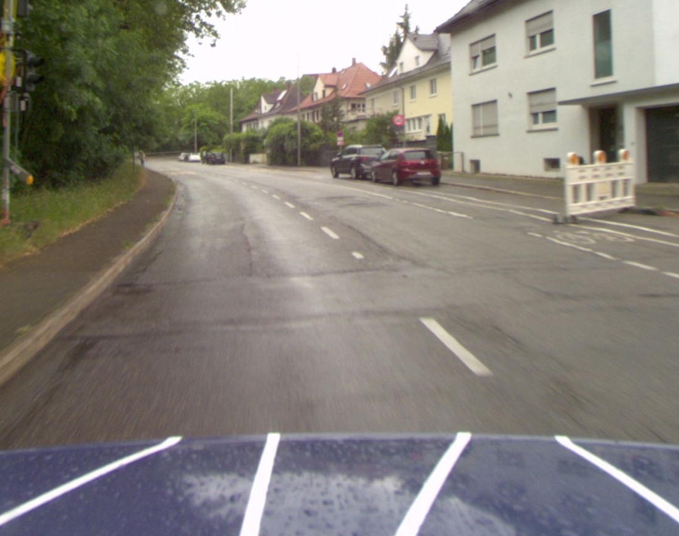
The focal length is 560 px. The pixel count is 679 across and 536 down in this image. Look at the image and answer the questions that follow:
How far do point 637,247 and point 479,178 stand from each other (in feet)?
51.3

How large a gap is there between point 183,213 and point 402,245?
7.67 m

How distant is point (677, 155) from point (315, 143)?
3209cm

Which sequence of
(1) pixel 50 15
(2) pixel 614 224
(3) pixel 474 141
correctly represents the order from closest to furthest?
(1) pixel 50 15 < (2) pixel 614 224 < (3) pixel 474 141

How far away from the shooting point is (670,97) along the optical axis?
15.6 meters

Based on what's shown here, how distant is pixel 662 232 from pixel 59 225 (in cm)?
1060

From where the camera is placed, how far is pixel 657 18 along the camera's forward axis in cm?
1653

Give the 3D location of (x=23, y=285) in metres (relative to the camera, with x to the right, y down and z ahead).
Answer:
(-3.82, 0.22, 6.54)

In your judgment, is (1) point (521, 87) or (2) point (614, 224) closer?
(2) point (614, 224)

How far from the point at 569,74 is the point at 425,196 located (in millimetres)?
7657

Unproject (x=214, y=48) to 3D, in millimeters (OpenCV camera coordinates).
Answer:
(-5220, -9020, 21725)

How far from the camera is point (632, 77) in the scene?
1771 cm

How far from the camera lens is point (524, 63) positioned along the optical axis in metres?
22.5

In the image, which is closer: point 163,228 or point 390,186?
point 163,228

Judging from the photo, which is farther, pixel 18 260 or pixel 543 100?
pixel 543 100

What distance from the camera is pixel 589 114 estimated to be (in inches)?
773

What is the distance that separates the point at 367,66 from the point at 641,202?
56548 millimetres

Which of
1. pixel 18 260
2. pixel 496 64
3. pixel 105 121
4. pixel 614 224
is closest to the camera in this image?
pixel 18 260

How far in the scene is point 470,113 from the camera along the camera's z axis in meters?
27.1

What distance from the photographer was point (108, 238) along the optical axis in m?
9.91

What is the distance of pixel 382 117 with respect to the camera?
156 feet

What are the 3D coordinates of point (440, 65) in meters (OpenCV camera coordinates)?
(7.25, -14.78, 40.13)

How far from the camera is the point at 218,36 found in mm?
21520
